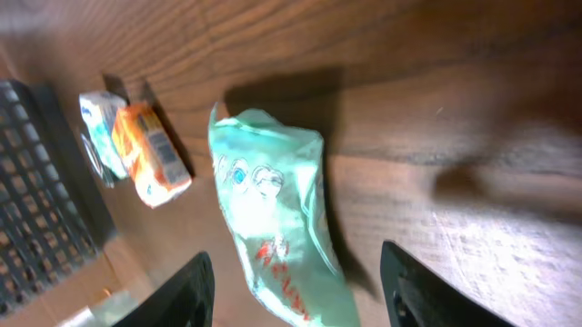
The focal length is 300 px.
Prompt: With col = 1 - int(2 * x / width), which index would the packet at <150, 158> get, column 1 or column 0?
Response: Column 1.

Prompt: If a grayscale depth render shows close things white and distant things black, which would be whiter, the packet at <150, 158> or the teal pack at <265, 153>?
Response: The teal pack.

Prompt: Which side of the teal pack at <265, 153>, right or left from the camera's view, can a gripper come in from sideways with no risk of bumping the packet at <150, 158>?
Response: Right.

